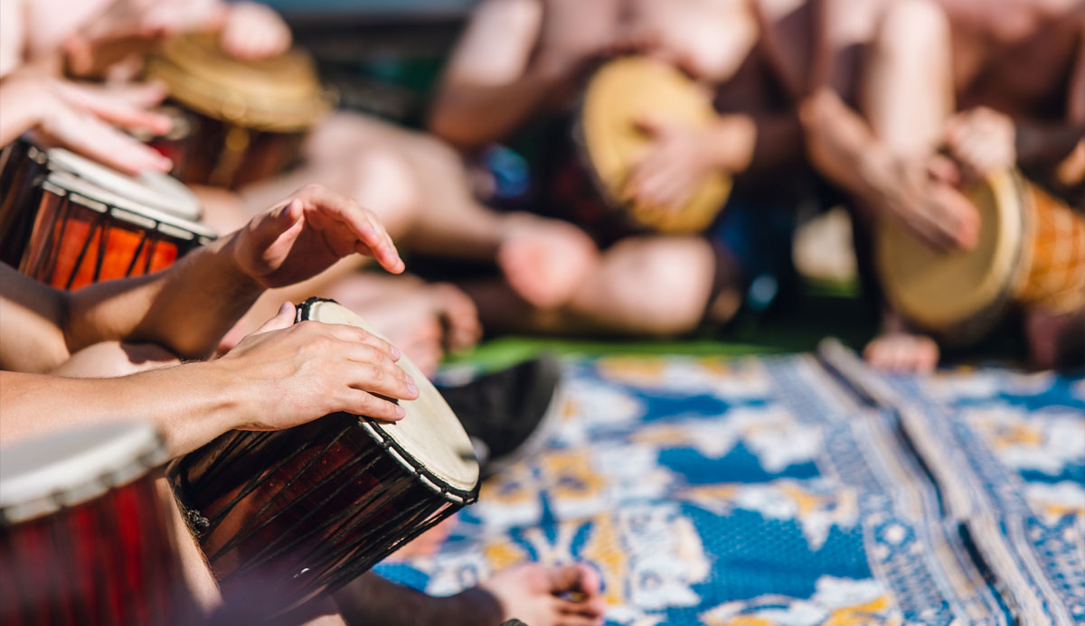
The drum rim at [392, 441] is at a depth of 133.3 centimeters.
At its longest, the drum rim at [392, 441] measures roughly 22.0 centimeters.
